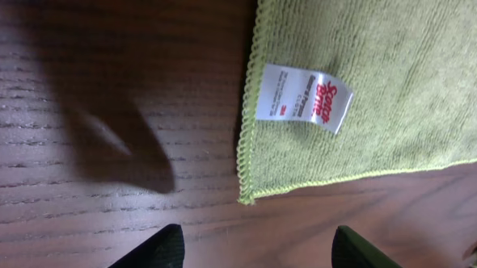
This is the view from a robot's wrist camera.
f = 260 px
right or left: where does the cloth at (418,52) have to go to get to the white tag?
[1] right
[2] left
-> 2
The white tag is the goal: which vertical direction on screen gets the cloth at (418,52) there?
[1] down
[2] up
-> 1
